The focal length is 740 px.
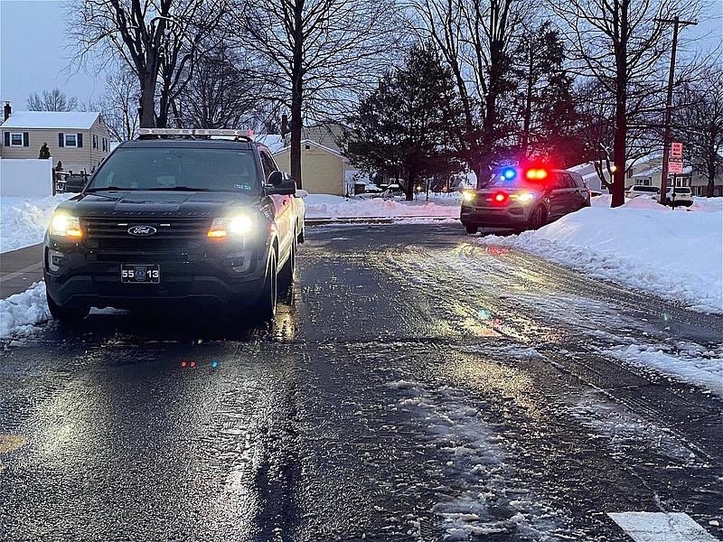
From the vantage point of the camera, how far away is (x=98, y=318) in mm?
7703

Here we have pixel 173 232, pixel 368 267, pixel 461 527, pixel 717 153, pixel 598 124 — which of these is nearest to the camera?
pixel 461 527

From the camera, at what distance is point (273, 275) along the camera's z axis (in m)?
7.58

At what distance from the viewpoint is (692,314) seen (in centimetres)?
805

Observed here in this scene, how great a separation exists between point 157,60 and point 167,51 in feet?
21.8

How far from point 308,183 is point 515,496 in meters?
57.3

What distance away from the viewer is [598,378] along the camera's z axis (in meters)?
5.48

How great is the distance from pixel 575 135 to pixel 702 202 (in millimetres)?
24108

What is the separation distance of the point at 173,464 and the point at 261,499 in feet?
2.16

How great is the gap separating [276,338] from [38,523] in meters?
3.75

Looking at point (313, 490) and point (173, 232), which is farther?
point (173, 232)

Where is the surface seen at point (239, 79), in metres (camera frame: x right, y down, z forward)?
(-5.40, -8.47, 32.78)

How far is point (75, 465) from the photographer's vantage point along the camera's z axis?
3781 mm

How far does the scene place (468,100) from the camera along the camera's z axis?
1556 inches

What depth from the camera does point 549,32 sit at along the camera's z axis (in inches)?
1206

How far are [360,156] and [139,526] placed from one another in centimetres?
4655

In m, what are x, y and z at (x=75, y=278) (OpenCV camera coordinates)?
(-2.55, 0.07, 6.62)

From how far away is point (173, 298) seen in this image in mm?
6637

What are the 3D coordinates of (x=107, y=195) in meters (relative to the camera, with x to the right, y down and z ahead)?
(-2.49, -0.74, 7.31)

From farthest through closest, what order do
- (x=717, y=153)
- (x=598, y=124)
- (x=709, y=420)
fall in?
(x=717, y=153) > (x=598, y=124) > (x=709, y=420)

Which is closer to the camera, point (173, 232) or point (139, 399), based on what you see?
point (139, 399)

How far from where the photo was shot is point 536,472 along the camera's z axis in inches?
147
